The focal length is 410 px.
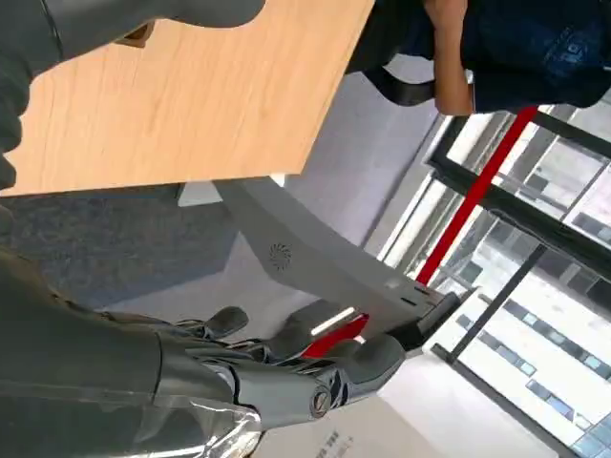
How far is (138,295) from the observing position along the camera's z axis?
1.930m

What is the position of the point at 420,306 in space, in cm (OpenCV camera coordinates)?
(31.5, 21.5, 115.4)

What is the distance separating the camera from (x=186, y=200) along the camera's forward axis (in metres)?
1.741

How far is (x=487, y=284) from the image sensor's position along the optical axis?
3173 millimetres

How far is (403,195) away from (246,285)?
1.415 meters

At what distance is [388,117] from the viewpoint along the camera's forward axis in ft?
7.939

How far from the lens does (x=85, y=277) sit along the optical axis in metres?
1.607

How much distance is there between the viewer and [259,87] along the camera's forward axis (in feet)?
1.561

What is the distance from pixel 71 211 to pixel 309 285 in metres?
0.851

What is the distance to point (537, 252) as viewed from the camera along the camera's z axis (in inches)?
114.95

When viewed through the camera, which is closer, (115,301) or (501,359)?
(115,301)

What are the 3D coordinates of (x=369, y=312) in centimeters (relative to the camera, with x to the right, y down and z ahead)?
(18.7, 24.6, 122.2)

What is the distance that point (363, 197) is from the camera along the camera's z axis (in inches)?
114.11

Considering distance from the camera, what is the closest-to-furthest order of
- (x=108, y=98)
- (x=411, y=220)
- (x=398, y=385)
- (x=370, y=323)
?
(x=108, y=98), (x=370, y=323), (x=398, y=385), (x=411, y=220)

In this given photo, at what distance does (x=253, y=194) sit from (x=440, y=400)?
2.050 meters

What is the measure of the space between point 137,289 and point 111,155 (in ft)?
5.458

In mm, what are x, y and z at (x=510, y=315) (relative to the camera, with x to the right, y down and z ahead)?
(1509, 641, 3113)

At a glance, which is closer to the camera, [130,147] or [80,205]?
[130,147]

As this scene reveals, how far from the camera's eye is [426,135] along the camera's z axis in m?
3.057

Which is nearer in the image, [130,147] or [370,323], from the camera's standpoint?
[130,147]

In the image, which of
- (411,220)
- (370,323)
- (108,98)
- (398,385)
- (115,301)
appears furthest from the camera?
(411,220)

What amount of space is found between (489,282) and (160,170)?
3.161m

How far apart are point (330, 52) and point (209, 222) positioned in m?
1.545
